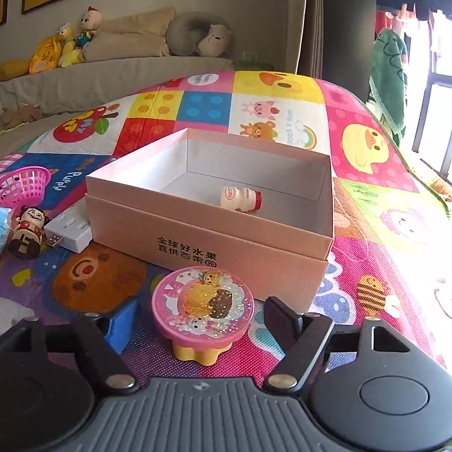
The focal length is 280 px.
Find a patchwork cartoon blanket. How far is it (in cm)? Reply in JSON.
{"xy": [395, 264], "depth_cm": 24.3}
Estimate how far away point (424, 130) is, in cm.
212.3
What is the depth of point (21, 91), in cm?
122.4
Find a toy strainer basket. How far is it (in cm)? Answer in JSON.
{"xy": [18, 188], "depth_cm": 25.9}
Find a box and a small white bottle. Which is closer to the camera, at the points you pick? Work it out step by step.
Box: pixel (154, 208), depth ~ 19.6 cm
Small white bottle: pixel (244, 200), depth ~ 28.8 cm
Compare the depths: 19.6 < 28.8
Answer: box
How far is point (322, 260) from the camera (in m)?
0.161
